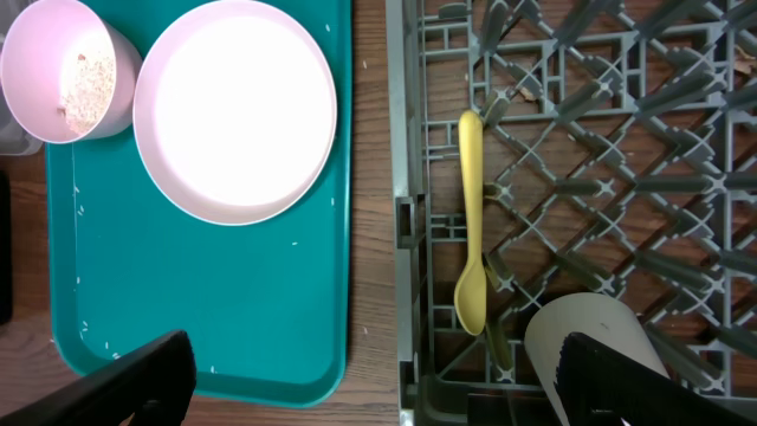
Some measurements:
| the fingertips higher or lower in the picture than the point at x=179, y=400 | higher |
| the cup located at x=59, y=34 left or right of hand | left |
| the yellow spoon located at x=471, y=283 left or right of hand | right |
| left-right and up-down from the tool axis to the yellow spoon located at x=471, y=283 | right: 6.7 centimeters, down: 8.7 centimeters |
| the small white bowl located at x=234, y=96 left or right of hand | left |
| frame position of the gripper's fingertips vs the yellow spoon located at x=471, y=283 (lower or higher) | lower |
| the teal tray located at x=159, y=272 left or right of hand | left |
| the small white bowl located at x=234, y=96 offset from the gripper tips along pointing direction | 27.4 centimeters |
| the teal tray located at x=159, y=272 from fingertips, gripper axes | left: 20.9 centimeters, down: 13.5 centimeters, forward: 23.5 centimeters |
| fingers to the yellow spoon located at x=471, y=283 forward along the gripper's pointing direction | 15.3 centimeters |
